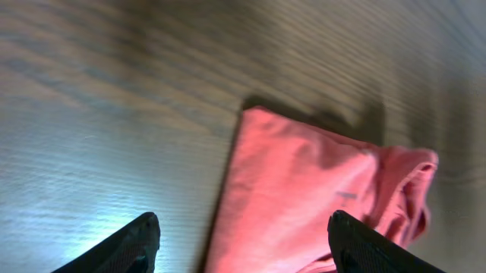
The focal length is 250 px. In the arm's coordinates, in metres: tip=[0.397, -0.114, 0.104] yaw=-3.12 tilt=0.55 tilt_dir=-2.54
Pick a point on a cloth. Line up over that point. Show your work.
Cloth: pixel (306, 173)
Spot straight below the gripper: (177, 158)
Offset right in the picture ≈ 0.090 m
Offset up in the picture ≈ -0.011 m
Picture right, in the arm's axes = (cos(yaw), sin(yaw)) = (cos(-3.12), sin(-3.12)) = (-1.000, -0.022)
Picture up, in the arm's axes = (-sin(yaw), cos(yaw)) = (0.022, -1.000)
Move = offset right × picture right + offset up × picture up = 0.090 × (-1.000, -0.022) + (-0.011) × (0.022, -1.000) = (-0.090, 0.009) m
Target = tip + move = (0.397, -0.114) + (-0.090, 0.009) = (0.307, -0.105) m
Length of the move = √((-0.090)² + 0.009²) = 0.090 m
Lined up before moving (within 0.02 m)? 0.090 ≥ 0.02, so no
